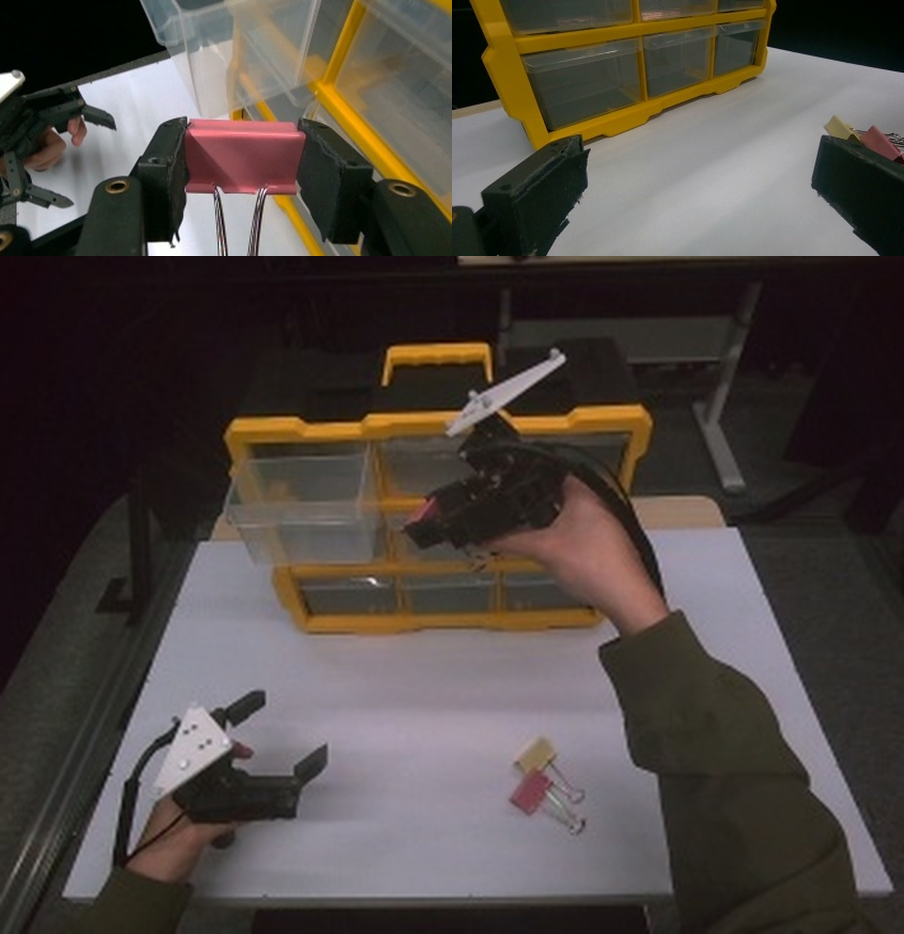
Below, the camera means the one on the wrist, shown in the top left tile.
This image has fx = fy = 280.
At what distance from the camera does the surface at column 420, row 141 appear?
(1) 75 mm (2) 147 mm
(2) 147 mm
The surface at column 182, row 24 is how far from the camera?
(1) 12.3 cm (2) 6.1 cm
(1) 12.3 cm
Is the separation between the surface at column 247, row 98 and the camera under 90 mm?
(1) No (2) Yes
(1) No
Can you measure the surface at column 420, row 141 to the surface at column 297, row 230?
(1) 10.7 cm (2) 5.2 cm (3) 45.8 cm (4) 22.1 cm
(4) 22.1 cm
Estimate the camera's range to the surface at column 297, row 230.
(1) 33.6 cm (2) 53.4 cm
(1) 33.6 cm
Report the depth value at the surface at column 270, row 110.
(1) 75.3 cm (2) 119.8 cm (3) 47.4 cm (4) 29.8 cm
(4) 29.8 cm
